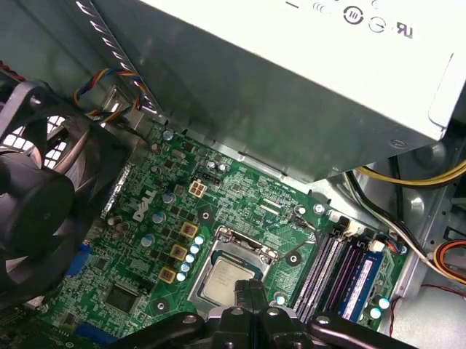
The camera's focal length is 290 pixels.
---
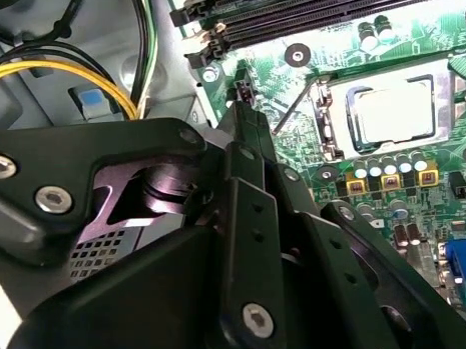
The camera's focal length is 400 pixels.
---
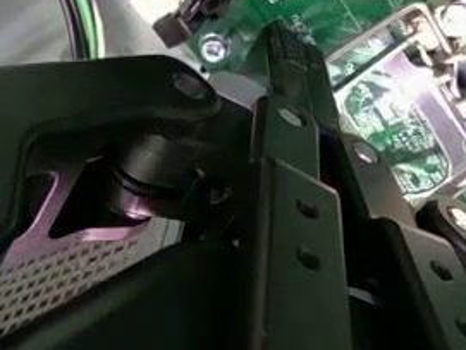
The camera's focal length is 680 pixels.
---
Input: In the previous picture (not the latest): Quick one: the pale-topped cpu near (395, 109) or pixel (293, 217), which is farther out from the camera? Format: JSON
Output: {"result": "pale-topped cpu near (395, 109)"}
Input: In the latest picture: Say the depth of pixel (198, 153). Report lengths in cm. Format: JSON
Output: {"result_cm": 11.0}
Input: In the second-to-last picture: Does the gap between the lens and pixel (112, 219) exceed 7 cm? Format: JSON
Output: {"result": true}
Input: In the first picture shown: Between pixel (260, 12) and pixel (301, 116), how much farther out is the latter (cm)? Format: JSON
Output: {"result_cm": 2.7}
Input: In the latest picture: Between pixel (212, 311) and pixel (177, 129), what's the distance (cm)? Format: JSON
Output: {"result_cm": 3.6}
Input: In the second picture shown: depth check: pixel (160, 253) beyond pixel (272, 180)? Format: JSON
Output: {"result": false}
